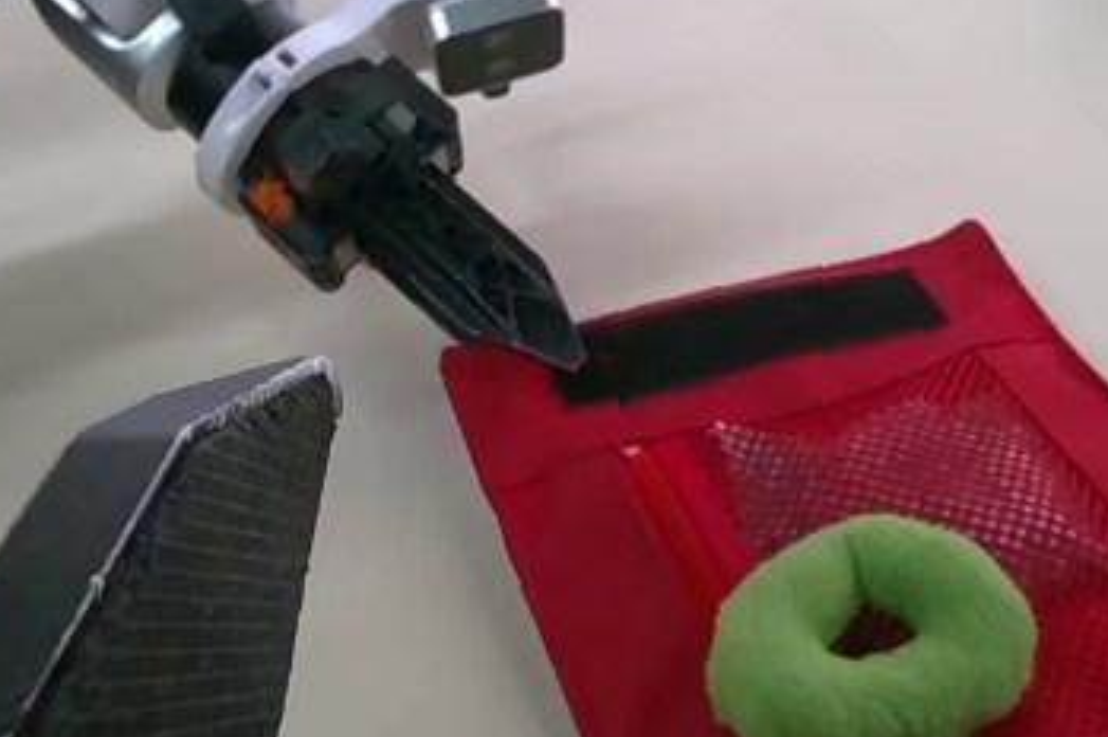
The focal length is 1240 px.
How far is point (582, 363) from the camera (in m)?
0.366
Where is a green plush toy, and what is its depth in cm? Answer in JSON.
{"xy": [814, 709], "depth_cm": 26.2}
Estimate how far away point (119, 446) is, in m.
0.075
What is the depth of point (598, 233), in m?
0.418
